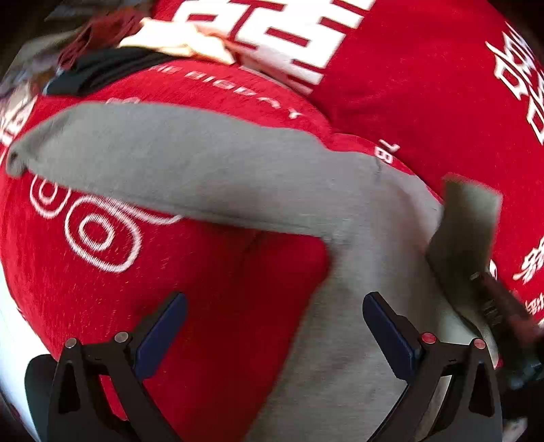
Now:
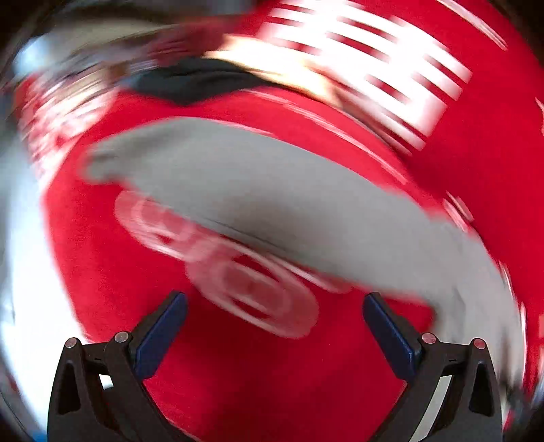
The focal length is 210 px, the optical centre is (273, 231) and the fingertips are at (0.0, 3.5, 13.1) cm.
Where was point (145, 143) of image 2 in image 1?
[44, 131]
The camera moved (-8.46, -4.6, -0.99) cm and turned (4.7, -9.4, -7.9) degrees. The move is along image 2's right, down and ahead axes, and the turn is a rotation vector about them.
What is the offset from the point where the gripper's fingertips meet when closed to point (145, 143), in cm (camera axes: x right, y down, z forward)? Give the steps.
Same point in image 1: (44, 131)
Lens distortion: too large to triangulate
Depth ≈ 14.5 cm
Right of the camera ≈ -11.0 cm
Down from the camera ≈ -7.6 cm
Offset = (right, down, depth) − fingertips = (-11.0, -7.6, 14.5) − (0.0, 3.5, 13.1) = (-11.0, -11.1, 1.4) cm
Between the fingers? no
